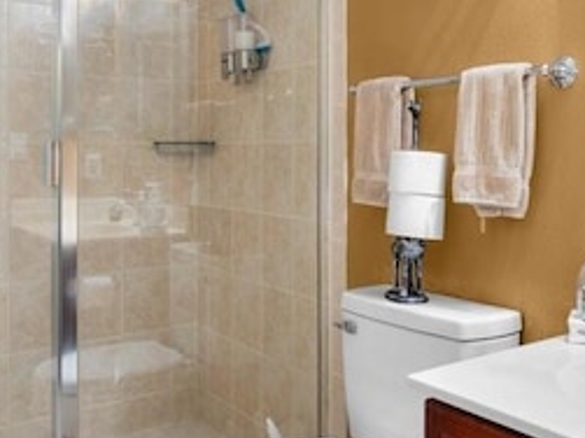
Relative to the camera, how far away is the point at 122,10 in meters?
2.13

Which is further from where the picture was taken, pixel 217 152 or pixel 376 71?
pixel 217 152

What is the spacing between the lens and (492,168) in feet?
4.77

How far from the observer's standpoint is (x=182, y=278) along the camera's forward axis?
2341 mm

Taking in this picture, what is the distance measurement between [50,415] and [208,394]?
19.9 inches

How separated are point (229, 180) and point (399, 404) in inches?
39.9

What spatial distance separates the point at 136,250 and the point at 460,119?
46.7 inches

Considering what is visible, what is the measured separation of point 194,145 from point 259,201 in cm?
29

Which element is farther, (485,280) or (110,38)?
(110,38)

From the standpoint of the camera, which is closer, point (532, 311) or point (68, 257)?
point (532, 311)

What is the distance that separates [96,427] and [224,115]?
3.41ft

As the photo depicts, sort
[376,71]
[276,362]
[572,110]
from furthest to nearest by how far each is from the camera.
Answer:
[276,362] → [376,71] → [572,110]

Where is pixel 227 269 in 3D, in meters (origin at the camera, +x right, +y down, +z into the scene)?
(-0.21, 0.16, 2.32)

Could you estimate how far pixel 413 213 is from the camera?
1564 millimetres

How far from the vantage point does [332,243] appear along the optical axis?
2098mm

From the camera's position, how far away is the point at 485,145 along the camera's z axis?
4.82ft

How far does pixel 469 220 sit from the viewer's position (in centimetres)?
164

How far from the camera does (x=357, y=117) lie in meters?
1.85

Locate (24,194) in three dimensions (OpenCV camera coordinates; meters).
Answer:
(-0.82, -0.08, 2.17)

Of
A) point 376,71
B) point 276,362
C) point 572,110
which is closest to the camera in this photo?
point 572,110

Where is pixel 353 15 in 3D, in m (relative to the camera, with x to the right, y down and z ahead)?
(0.18, -0.60, 1.97)

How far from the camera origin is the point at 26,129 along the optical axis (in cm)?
214

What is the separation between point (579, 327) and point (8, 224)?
1732 mm
